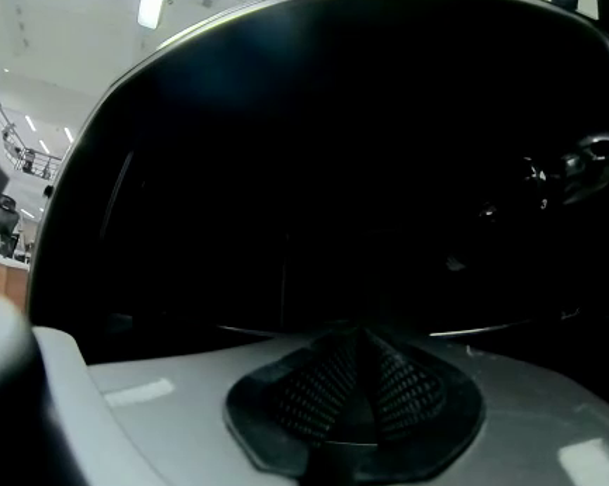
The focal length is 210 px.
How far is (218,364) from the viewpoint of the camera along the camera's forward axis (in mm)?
72

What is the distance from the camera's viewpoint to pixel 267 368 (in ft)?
0.238

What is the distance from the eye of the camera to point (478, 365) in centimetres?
5.7

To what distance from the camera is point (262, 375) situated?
0.070 meters

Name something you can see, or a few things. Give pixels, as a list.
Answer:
- shelf [511,326]
